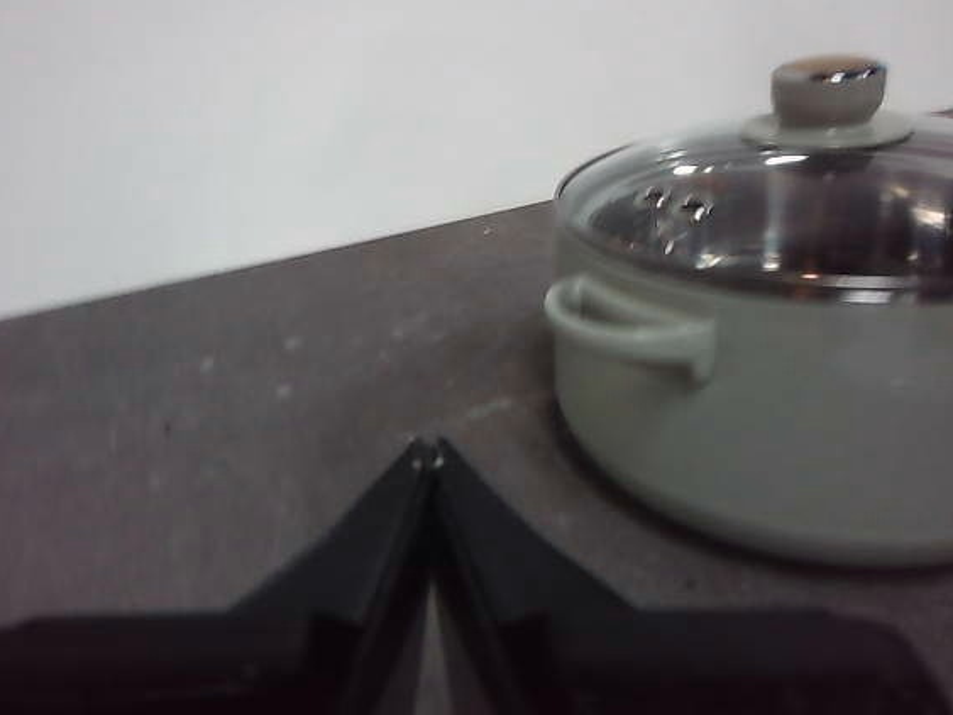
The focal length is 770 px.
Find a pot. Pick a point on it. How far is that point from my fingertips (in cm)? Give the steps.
Where the fingertips would meet: at (428, 464), depth ≈ 13.3 cm
Pot: at (789, 427), depth ≈ 28.3 cm
Forward = object depth - fingertip depth = 28.3 - 13.3 = 15.0 cm
Right of the fingertips ≈ 13.2 cm
Down from the fingertips ≈ 1.6 cm
Straight-line distance = sqrt(forward^2 + right^2 + down^2) = sqrt(15.0^2 + 13.2^2 + 1.6^2) = 20.0 cm
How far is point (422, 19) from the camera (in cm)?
70.7
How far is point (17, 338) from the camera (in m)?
0.647
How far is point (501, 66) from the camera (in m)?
0.751
